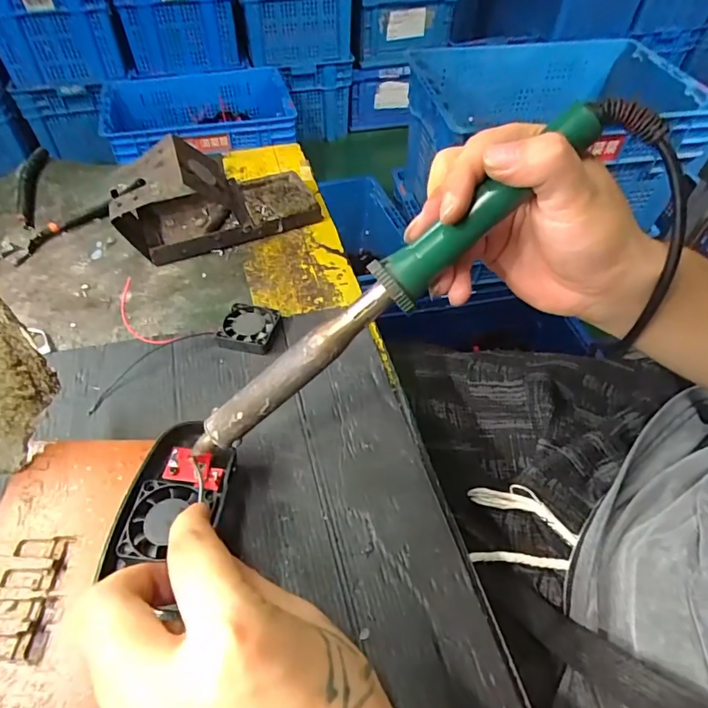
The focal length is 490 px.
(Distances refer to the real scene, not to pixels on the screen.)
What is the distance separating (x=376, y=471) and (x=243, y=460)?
3.29 inches

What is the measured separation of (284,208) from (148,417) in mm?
229

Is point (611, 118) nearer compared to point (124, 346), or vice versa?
point (611, 118)

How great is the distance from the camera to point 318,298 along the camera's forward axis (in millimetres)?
406

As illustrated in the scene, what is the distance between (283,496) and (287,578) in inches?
1.86

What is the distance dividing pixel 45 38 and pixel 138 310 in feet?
5.26

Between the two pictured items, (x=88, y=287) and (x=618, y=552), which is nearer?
(x=618, y=552)

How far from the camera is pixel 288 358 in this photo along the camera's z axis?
252mm

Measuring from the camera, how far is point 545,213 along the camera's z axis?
0.23 metres

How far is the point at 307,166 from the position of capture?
53.5 centimetres

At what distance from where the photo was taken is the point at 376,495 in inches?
11.58

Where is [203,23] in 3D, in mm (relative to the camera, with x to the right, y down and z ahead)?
(-477, -1043, 1538)

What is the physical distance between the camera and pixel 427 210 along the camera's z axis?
0.816ft

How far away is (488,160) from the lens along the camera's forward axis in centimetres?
22.3

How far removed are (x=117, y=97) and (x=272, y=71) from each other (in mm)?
515

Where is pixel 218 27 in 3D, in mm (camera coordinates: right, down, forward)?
(-431, -1042, 1551)

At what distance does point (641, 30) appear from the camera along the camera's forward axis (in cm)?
186.9

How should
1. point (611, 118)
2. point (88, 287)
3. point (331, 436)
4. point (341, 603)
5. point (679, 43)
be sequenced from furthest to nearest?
1. point (679, 43)
2. point (88, 287)
3. point (331, 436)
4. point (341, 603)
5. point (611, 118)

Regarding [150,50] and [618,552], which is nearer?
[618,552]

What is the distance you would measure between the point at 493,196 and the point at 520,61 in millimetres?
1115

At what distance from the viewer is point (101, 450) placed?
0.29 m

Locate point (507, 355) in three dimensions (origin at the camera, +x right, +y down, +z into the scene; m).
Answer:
(0.142, 0.001, 0.450)

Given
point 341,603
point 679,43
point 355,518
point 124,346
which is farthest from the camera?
point 679,43
